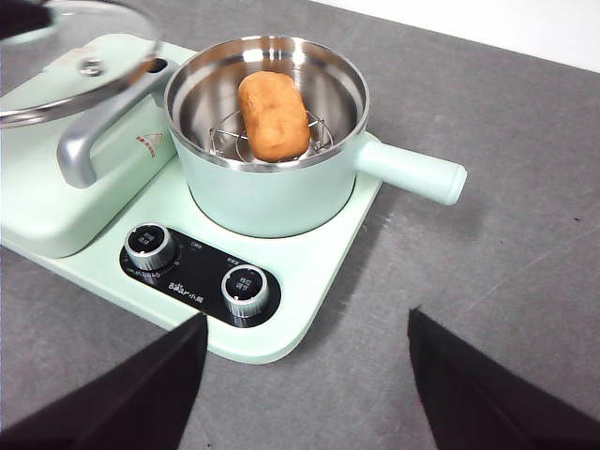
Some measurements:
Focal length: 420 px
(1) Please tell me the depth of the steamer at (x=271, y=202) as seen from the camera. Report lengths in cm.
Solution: 31.2 cm
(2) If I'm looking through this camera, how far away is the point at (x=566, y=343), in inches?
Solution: 14.2 in
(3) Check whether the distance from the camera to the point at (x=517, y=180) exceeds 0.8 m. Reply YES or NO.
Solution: NO
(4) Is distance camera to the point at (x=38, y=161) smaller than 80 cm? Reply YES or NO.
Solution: YES
